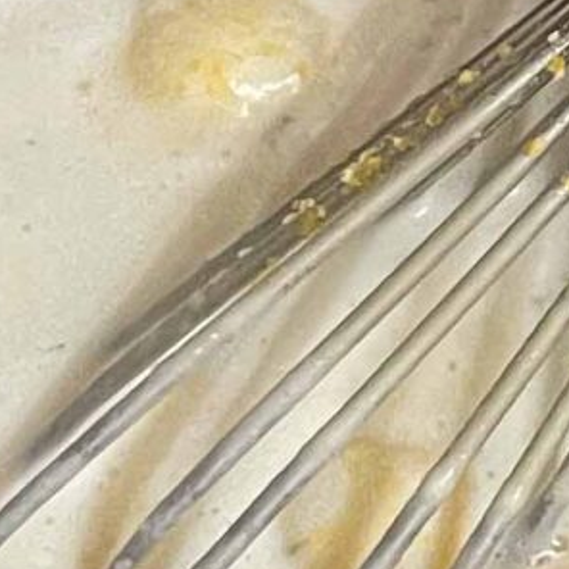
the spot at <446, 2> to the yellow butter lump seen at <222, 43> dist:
3.1 cm
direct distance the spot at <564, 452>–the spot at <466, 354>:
2.1 cm
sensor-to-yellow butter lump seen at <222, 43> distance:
49.8 cm
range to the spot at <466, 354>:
47.4 cm
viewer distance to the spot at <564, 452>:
46.1 cm
